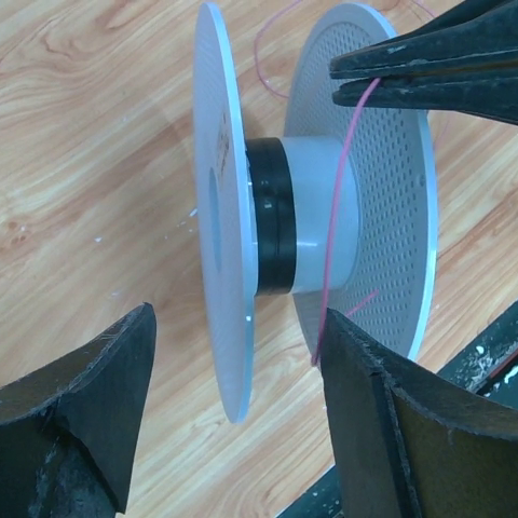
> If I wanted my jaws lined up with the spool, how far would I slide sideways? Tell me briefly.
0.4 inches to the right or so.
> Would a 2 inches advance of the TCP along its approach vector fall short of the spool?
yes
